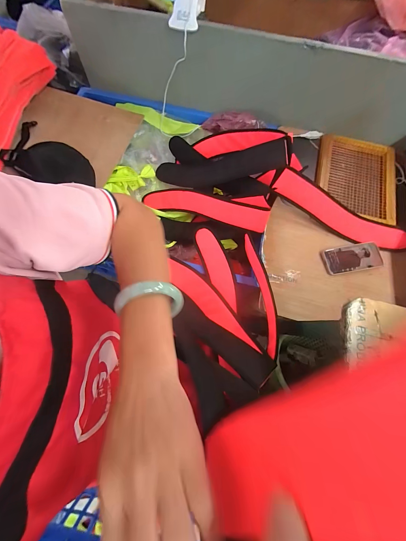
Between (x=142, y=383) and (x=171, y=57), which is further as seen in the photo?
(x=171, y=57)

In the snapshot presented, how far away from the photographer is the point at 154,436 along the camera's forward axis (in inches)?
6.62

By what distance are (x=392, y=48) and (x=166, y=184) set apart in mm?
794

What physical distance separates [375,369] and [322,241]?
0.660 metres

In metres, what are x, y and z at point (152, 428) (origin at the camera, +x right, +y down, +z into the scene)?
(-0.037, 0.114, 0.171)

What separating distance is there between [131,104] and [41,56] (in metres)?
0.341

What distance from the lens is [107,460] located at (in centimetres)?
15.9

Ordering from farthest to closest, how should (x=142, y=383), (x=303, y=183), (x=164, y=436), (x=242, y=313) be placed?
(x=242, y=313) → (x=303, y=183) → (x=142, y=383) → (x=164, y=436)

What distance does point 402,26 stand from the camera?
75.1 centimetres

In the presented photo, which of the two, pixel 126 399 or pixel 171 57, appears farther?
pixel 171 57

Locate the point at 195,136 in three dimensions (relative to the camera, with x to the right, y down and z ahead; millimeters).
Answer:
(-29, -517, 838)

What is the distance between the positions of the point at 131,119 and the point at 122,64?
18.0 cm

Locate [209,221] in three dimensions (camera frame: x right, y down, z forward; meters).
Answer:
(0.022, -0.168, 0.761)

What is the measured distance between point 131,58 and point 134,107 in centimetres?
13.8

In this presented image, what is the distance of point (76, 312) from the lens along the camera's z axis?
11.07 inches

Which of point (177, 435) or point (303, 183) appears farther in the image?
point (303, 183)

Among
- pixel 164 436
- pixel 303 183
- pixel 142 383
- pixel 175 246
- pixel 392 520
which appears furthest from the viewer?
pixel 175 246

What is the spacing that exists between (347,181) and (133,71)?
83.8cm

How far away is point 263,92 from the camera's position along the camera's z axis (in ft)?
2.524

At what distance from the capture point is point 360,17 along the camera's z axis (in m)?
0.748

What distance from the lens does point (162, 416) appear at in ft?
0.581

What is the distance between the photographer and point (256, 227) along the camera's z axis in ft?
2.231

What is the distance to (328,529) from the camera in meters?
0.116
